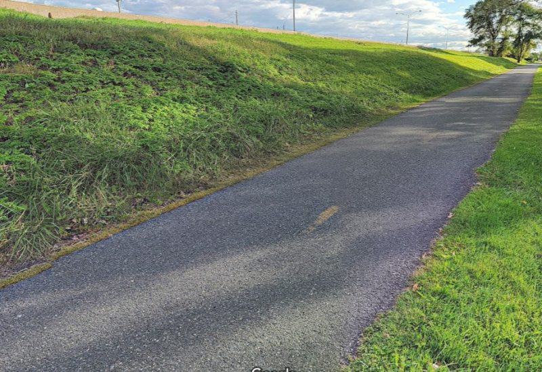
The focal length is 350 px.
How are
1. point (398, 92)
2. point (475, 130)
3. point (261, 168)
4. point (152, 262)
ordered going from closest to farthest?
point (152, 262)
point (261, 168)
point (475, 130)
point (398, 92)

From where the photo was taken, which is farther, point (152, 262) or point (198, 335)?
point (152, 262)

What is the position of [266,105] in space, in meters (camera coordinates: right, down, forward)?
(-0.11, -2.00, 8.68)

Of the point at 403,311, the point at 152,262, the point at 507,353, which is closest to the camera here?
the point at 507,353

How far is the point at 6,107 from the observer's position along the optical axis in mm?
5492

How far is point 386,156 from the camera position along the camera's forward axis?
21.6 ft

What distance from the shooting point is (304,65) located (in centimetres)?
1448

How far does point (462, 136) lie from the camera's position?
784cm

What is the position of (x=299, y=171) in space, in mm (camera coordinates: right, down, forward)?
(492, -249, 5953)

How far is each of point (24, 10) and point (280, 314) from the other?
24.0 m

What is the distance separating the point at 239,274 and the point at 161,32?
11.4m

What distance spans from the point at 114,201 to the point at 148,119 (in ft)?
8.05

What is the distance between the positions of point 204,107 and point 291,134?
2.04 meters

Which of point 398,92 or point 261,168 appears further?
point 398,92

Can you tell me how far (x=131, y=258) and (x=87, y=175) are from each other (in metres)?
1.79

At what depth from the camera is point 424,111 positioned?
446 inches

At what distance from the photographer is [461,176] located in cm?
532

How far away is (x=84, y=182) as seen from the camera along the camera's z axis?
4594mm

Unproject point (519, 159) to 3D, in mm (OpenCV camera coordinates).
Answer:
(4031, -423, 5656)

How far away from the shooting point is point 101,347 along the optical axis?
7.68 ft

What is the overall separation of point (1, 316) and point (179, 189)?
2.77m

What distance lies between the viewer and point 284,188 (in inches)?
205

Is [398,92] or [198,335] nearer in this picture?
[198,335]
